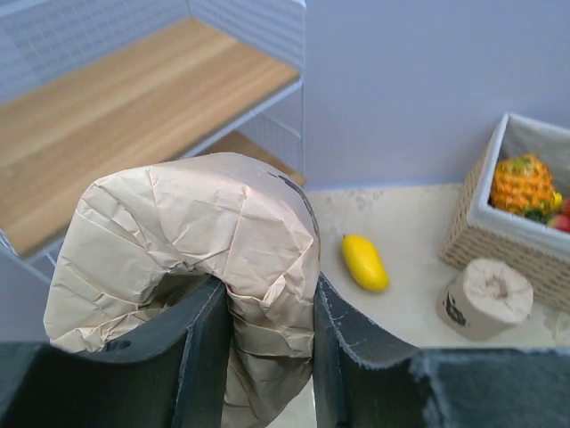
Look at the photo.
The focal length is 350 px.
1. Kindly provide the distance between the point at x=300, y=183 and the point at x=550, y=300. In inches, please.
Somewhere around 20.1 inches.
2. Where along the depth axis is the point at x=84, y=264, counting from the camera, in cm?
Its depth is about 12.0 centimeters.
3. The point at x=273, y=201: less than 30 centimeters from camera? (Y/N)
Y.
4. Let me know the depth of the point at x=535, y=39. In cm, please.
Maybe 55.1 centimeters.
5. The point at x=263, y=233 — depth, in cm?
11.5 centimeters from the camera.
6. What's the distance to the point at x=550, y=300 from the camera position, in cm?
61.3 centimeters or so.
